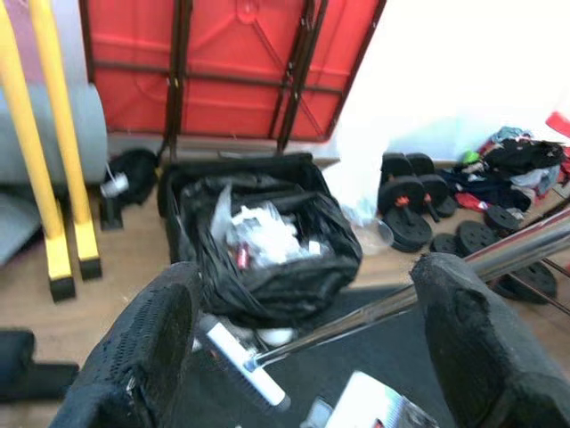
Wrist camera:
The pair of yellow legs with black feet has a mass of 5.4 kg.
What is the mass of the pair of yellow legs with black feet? 5.4 kg
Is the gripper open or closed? The gripper is open, with its two dark fingers spread wide apart.
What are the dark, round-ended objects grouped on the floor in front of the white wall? They are dumbbells and weight plates.
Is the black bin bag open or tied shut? Open
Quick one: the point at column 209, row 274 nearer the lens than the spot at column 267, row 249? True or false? True
